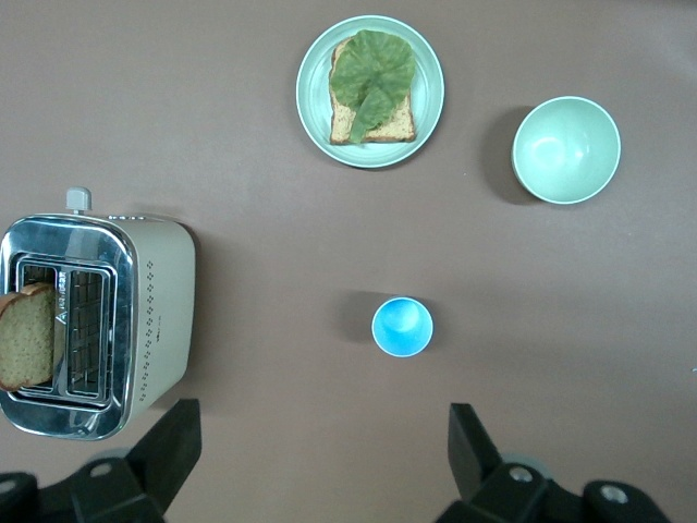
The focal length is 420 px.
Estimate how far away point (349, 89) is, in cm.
56.3
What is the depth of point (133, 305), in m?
0.453
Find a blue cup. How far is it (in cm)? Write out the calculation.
Pixel: (403, 324)
Edge pixels: (373, 326), (432, 326)
Apparent span = 432 − 373 = 59 px
Actual span ≈ 8.2 cm
Depth = focal length × actual span ÷ apparent span = 420 × 8.2 ÷ 59 = 58.4 cm
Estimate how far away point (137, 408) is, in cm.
48.9
